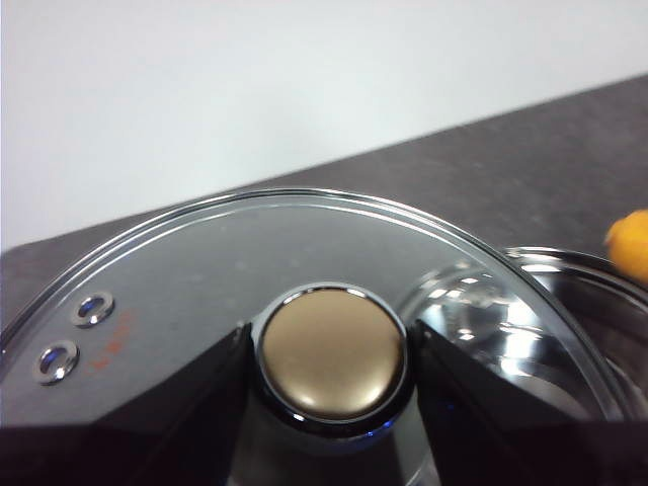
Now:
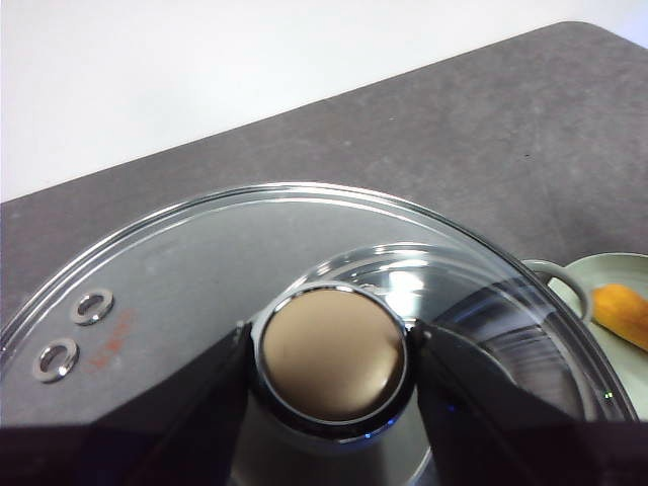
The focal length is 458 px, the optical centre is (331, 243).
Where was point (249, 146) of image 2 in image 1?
[385, 165]
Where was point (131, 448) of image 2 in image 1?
on the gripper
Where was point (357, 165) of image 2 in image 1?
[487, 186]
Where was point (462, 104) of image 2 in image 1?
[601, 133]
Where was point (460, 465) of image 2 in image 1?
on the gripper
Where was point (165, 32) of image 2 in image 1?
[326, 66]
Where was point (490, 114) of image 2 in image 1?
[632, 144]
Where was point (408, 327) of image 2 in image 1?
moved
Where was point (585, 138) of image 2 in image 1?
out of view
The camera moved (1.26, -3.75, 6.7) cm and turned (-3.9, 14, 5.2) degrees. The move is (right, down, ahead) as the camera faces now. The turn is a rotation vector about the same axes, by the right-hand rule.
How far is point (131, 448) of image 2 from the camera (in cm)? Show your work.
Same point in image 1: it moves with the camera, so can't triangulate
Depth: about 6.5 cm
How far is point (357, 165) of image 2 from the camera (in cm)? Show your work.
Same point in image 1: (487, 186)
Lens distortion: small
With the camera's turn undone = (487, 186) rotated by (3.9, -14, -5.2) degrees = (364, 149)
Disparity in y = 149 - 165 = -16 px
Pixels from centre = 149 - 243 = -94 px
Depth = (focal length * move down - pixels from centre * move ahead) / disparity = (458 * (-3.75) - (-94) * 6.7) / (-16) = (-1717.5 - (-629.8)) / (-16) = -1087.7 / (-16) = 68.0 cm
